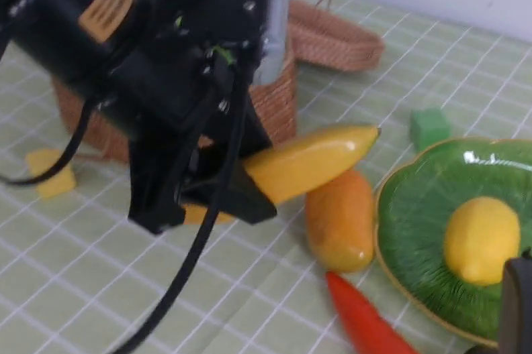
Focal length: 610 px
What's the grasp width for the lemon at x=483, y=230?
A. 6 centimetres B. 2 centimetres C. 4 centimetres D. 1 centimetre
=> A
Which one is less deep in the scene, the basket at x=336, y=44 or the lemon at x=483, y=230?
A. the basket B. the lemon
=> B
